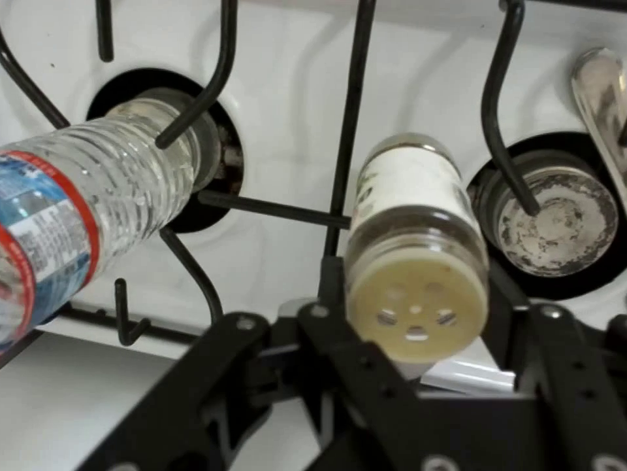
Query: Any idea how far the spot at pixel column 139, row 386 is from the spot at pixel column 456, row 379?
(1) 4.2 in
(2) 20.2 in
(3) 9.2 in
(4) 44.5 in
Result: 3
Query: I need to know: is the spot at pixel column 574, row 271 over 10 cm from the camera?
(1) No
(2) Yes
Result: 2
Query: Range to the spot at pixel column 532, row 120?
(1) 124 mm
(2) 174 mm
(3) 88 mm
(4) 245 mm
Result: 4
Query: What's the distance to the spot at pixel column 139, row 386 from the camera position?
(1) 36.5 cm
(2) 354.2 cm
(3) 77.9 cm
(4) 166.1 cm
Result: 1
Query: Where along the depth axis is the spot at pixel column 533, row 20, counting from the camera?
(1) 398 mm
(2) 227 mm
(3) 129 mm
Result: 2
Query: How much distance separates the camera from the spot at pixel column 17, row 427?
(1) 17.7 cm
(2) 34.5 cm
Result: 2
